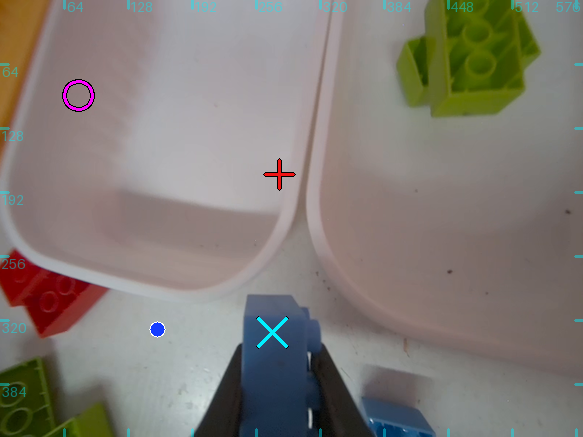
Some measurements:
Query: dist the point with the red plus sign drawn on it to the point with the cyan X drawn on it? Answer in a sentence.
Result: The Euclidean distance from the point with the red plus sign drawn on it to the point with the cyan X drawn on it measures 11 cm.
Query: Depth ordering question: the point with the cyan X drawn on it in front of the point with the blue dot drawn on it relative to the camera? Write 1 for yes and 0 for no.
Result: 1
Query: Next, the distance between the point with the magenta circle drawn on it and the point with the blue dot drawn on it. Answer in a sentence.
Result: The point with the magenta circle drawn on it and the point with the blue dot drawn on it sit about 16 cm from each other.
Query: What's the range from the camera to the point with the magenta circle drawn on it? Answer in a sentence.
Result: Seen from the camera, the point with the magenta circle drawn on it lies at a depth of 15 cm.
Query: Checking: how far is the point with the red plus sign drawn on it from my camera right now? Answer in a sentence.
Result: The distance between the lens and the point with the red plus sign drawn on it is 17 cm.
